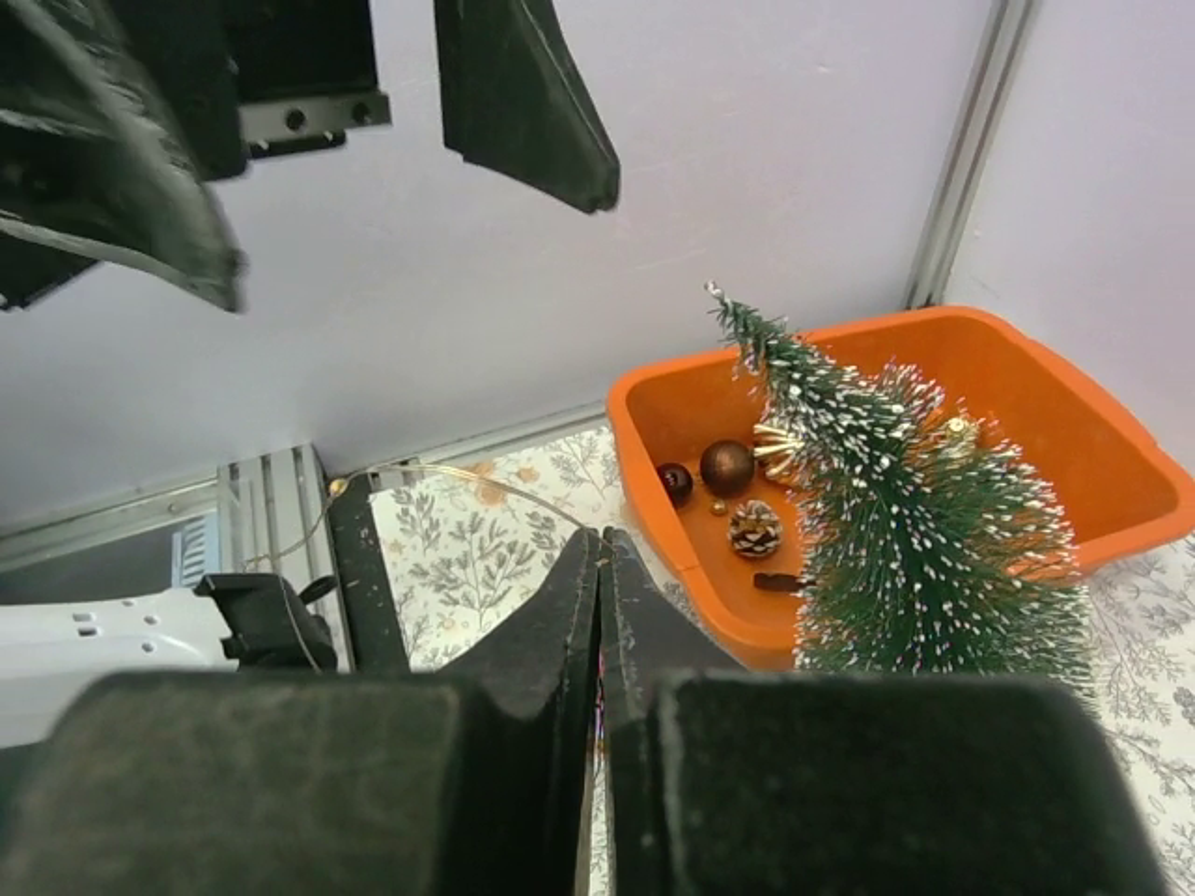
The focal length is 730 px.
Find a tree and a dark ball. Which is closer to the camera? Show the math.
Tree: pixel (940, 551), depth: about 20.0 cm
Dark ball: pixel (729, 462), depth: about 62.3 cm
Comparison: 20.0 < 62.3
Answer: tree
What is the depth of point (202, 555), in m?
0.62
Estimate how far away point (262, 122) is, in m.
0.20
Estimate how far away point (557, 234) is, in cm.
66.9
